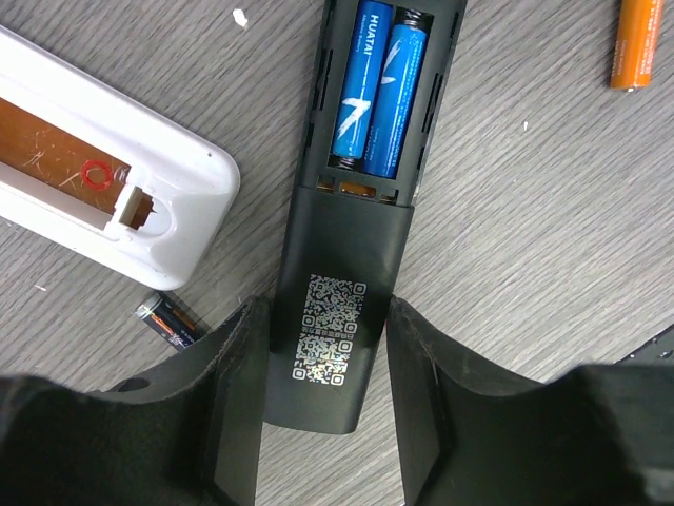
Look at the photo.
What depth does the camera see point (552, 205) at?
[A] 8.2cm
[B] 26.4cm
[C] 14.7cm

[C]

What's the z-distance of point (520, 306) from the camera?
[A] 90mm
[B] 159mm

[B]

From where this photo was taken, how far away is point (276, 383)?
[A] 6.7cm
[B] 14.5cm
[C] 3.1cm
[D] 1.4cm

[B]

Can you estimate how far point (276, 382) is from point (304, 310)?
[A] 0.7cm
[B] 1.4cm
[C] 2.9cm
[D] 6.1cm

[C]

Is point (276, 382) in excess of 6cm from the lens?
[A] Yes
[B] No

[A]

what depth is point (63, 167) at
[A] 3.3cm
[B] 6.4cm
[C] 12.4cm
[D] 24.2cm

[C]

